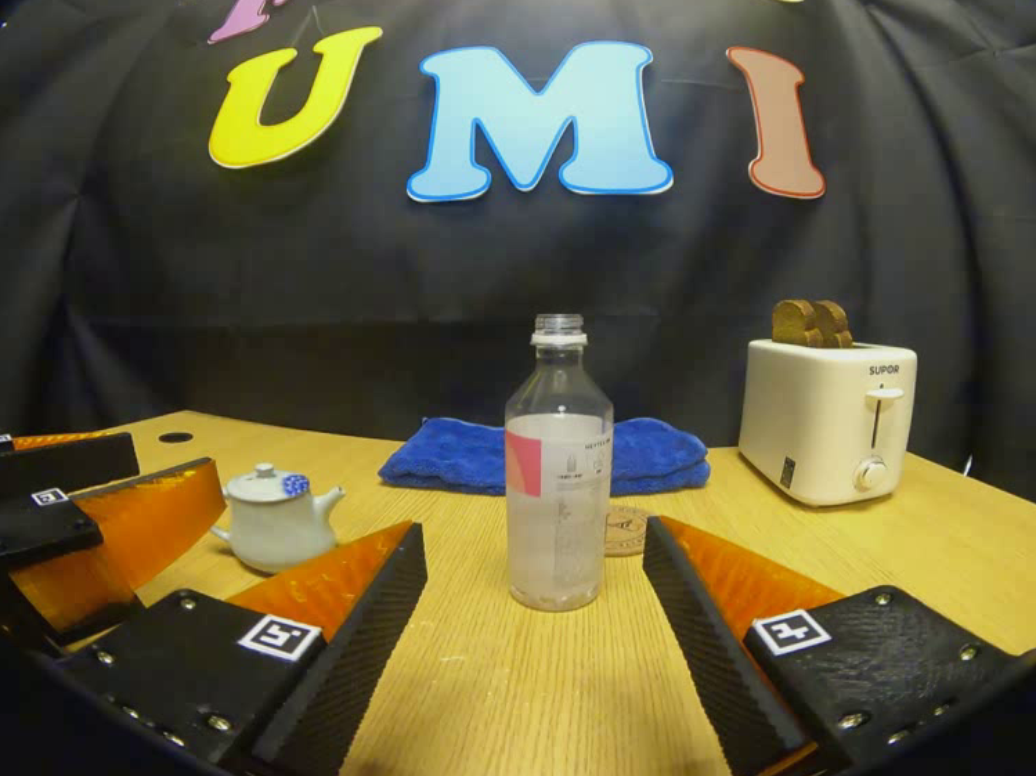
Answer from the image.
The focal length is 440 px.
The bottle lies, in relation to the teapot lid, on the right side of it in the image.
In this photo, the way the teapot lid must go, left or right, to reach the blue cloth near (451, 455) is right.
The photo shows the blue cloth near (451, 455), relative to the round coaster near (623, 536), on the left.
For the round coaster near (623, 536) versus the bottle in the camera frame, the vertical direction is down.
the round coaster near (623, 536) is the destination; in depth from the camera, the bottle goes farther
